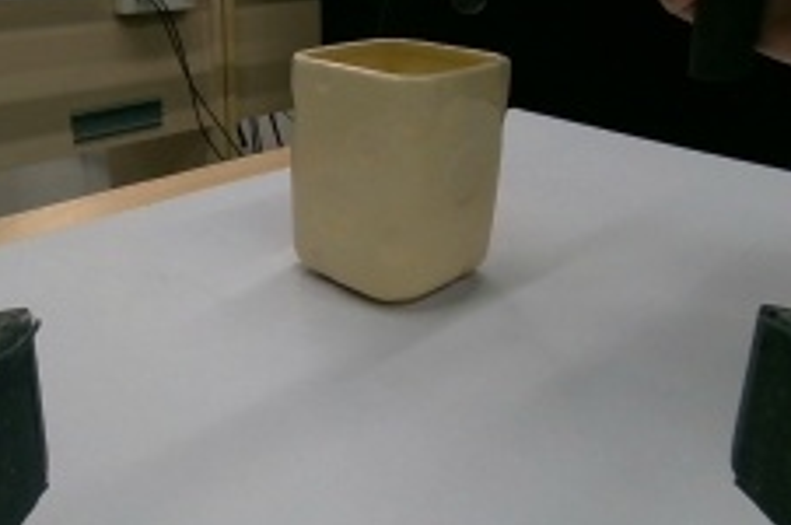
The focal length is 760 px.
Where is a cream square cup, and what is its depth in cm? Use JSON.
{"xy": [400, 99], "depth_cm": 31.6}
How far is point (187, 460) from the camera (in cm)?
26.6
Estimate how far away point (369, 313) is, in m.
0.36
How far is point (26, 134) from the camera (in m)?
1.48
